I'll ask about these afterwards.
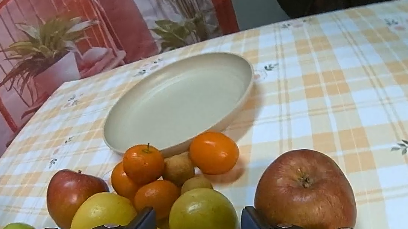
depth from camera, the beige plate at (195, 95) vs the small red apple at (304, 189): farther
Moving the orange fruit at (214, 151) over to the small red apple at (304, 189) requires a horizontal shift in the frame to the right.
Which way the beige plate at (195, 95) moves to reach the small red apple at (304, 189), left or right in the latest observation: right.
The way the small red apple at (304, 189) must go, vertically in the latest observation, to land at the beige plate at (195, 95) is up.
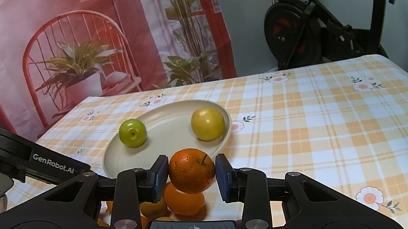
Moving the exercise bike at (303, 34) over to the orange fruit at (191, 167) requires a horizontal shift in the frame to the left.
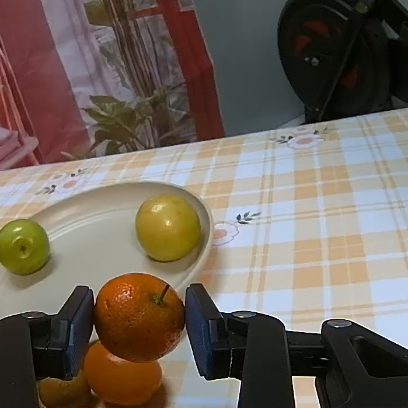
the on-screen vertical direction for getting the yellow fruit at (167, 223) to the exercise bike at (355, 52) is up
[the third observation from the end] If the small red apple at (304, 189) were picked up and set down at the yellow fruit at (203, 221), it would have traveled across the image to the left.
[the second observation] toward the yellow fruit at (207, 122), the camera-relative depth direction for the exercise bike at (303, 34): closer
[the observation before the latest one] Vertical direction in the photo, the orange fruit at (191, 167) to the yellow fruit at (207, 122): up.
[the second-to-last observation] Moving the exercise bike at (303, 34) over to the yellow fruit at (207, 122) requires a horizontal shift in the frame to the left.
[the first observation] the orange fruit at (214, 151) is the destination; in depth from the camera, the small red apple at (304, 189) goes farther
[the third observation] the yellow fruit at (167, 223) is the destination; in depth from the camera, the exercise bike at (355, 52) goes closer
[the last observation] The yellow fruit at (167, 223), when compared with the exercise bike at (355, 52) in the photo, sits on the left.
